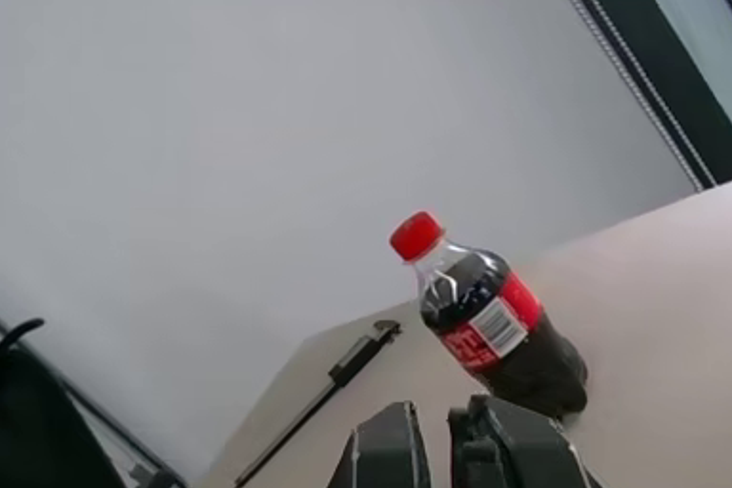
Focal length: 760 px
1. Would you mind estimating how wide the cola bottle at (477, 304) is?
56 millimeters
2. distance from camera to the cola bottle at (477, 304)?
419 millimeters
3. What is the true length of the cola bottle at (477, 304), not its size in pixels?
148 millimeters
